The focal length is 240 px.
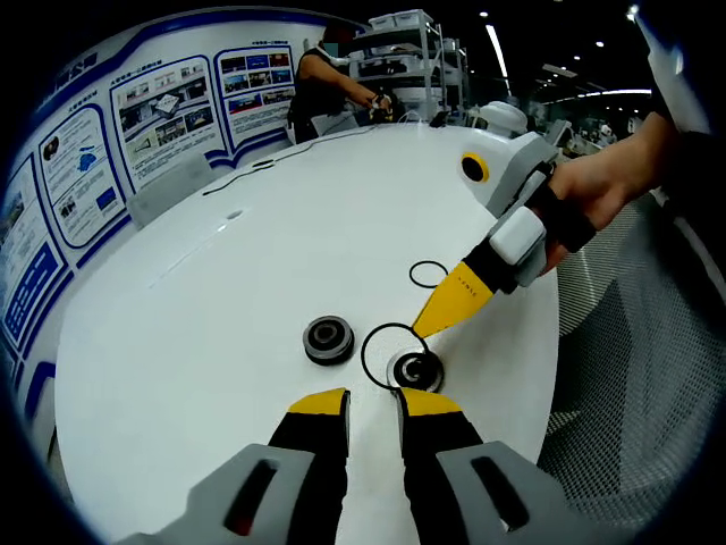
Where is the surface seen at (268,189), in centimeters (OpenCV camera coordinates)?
(-27.2, -24.0, 57.3)

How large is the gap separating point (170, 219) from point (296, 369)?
773 mm

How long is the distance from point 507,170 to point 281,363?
0.788 ft

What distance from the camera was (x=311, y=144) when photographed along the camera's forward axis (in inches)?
41.33

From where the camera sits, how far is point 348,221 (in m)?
0.370

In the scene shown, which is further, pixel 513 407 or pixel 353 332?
pixel 353 332

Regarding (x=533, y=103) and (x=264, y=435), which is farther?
(x=533, y=103)

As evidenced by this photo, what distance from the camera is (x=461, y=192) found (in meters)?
0.423

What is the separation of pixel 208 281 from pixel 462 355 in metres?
0.344

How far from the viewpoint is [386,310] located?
23.0 cm

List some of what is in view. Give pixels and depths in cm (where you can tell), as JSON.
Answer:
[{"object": "thin black rubber ring", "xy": [394, 353]}, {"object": "person", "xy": [330, 58]}, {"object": "bare metal wheel", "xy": [416, 370], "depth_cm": 16.0}, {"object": "loose ring", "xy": [430, 274]}]

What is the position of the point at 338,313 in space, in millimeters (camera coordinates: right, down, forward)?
(-31, 35, 233)

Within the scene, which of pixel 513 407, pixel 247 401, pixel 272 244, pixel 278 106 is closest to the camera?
pixel 513 407

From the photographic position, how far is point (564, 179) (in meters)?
0.115

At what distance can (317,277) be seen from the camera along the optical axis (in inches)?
10.90

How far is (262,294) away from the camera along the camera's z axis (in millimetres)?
266

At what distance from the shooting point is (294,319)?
0.232 m

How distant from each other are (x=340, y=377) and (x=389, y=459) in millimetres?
77
